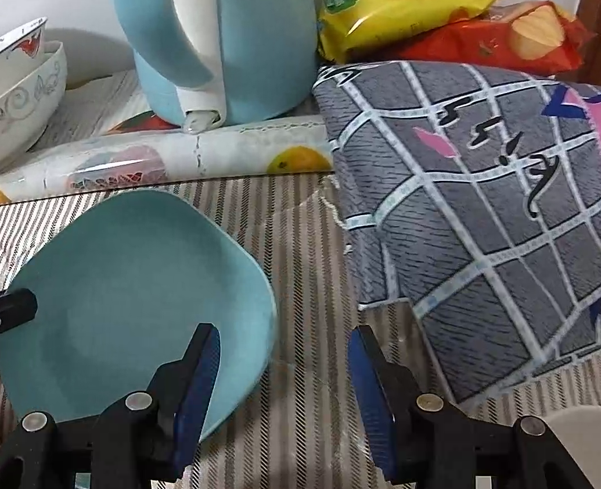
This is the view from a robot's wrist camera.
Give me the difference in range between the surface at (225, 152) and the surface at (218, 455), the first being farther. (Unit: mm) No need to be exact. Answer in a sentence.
That's about 67 millimeters.
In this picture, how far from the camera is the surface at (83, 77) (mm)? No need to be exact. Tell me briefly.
Close to 333 millimeters.
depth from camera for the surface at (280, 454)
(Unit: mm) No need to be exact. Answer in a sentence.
It's 140 millimeters away.
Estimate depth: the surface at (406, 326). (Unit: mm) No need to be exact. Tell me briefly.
About 173 millimeters.
